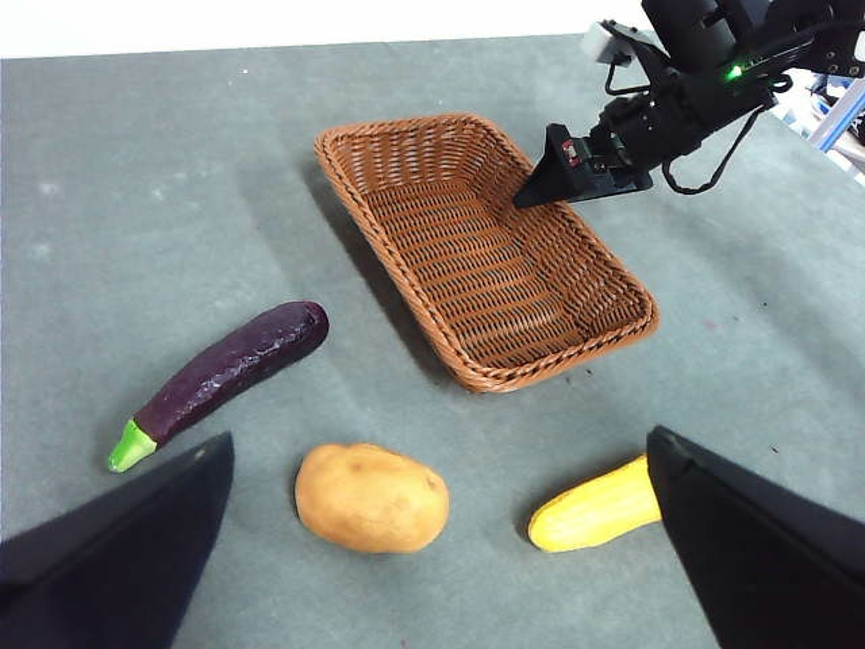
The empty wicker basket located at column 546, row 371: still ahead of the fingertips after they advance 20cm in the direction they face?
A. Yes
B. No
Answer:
A.
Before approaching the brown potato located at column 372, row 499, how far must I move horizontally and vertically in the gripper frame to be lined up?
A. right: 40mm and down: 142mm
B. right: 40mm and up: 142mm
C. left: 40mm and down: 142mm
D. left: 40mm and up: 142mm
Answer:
C.
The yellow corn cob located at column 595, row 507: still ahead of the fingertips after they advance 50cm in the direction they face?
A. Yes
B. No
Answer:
B.
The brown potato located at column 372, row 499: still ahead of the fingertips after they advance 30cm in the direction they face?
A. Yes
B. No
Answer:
B.
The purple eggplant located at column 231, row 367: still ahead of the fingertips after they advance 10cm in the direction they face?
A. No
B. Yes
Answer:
B.
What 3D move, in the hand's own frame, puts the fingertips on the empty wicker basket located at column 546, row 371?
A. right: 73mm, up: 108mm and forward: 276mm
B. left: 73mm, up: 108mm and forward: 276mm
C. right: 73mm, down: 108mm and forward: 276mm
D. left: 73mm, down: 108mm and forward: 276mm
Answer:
C.
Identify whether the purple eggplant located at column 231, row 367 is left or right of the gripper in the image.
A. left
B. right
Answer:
A.
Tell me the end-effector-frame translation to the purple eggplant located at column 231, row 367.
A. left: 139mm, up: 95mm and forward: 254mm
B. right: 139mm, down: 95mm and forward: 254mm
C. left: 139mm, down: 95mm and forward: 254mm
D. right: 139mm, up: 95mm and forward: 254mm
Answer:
C.
